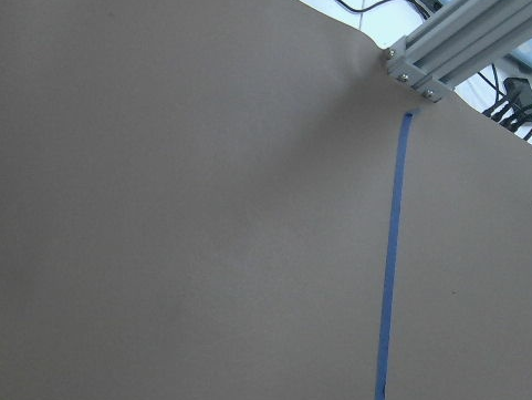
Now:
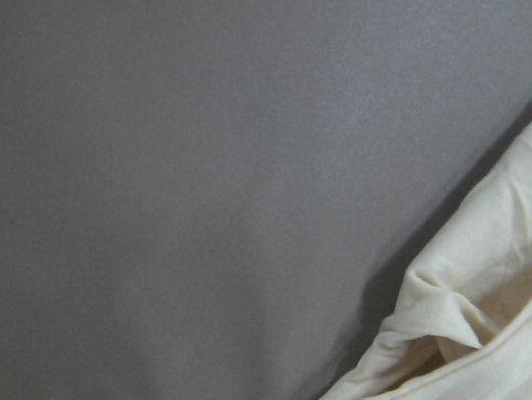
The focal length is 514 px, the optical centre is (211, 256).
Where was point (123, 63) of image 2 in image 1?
out of view
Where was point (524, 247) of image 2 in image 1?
out of view
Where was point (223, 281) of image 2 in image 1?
out of view
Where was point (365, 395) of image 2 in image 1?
out of view
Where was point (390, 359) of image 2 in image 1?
out of view
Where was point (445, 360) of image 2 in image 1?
out of view
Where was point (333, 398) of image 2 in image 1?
out of view
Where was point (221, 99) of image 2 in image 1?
out of view
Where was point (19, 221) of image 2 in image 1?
out of view
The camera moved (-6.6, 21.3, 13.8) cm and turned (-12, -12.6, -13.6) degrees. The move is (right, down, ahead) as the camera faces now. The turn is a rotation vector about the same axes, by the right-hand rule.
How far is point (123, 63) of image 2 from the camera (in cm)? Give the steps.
In image 1: out of view, so can't triangulate
Depth ≈ 17.0 cm
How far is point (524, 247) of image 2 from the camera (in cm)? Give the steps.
In image 1: out of view, so can't triangulate
Depth ≈ 20.3 cm
